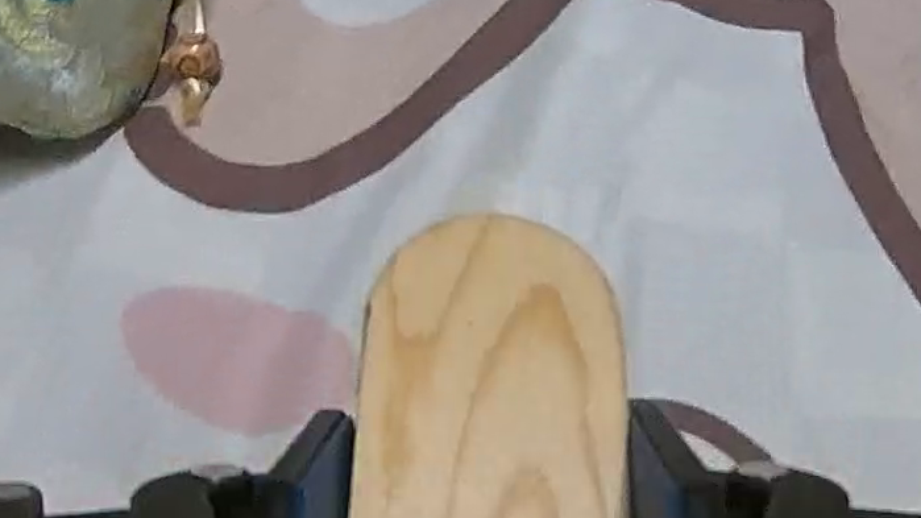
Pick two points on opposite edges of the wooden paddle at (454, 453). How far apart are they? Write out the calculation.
Actual size ≈ 3.5 cm
Edges: (355, 449), (625, 460)
Size in the image = √((625 - 355)² + (460 - 449)²) = 270 px
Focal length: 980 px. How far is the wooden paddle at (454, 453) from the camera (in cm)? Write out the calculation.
Depth = focal length × actual size / size in the image = 980 × 3.5 / 270 = 12.7 cm
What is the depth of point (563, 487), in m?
0.122
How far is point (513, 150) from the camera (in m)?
0.211
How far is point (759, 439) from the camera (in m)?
0.180
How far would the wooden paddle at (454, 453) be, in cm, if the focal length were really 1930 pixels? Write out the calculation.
Depth = focal length × actual size / size in the image = 1930 × 3.5 / 270 = 25.0 cm
